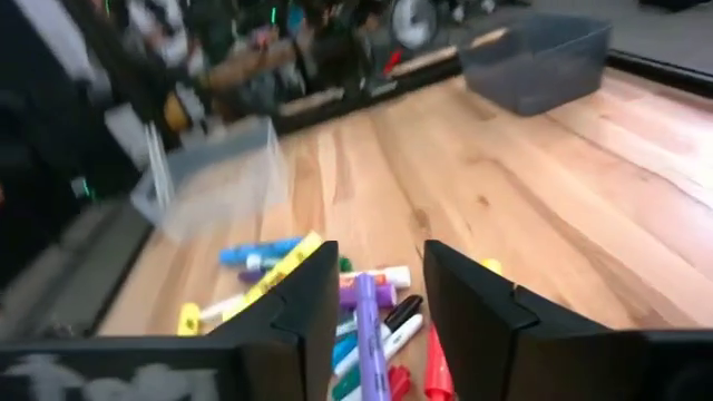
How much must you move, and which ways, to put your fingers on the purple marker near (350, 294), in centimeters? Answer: left by 1.5 cm / down by 13.0 cm / forward by 16.6 cm
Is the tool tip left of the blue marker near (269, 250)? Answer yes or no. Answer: no
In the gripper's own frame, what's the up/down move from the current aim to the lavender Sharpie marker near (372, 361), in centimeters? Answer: down by 13.9 cm
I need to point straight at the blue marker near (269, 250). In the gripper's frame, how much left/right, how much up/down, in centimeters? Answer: left by 10.6 cm / down by 13.8 cm
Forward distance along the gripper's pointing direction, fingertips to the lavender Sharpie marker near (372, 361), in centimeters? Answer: 10.0 cm
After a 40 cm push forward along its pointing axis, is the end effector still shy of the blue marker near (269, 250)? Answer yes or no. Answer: no
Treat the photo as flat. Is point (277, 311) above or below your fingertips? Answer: below
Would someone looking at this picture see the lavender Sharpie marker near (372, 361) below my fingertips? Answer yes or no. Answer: yes
